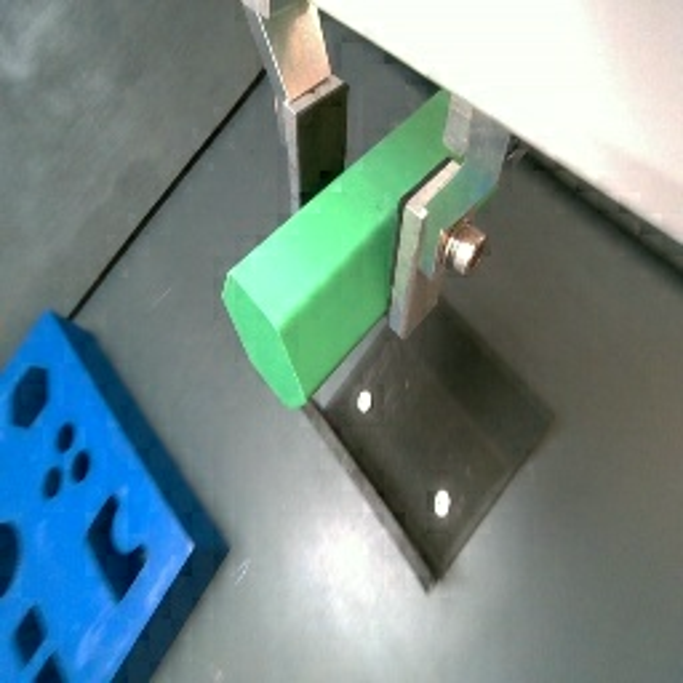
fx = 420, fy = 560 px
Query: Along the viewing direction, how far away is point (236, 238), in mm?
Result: From the viewpoint of this photo, point (236, 238) is 392 millimeters away.
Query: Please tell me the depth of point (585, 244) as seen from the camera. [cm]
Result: The distance between the lens and point (585, 244) is 30.1 centimeters.
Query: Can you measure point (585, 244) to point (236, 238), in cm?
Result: As the crow flies, point (585, 244) to point (236, 238) is 29.0 centimeters.
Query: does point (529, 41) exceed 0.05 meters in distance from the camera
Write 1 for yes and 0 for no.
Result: 1
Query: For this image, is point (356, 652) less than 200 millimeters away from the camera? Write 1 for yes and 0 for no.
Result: 0
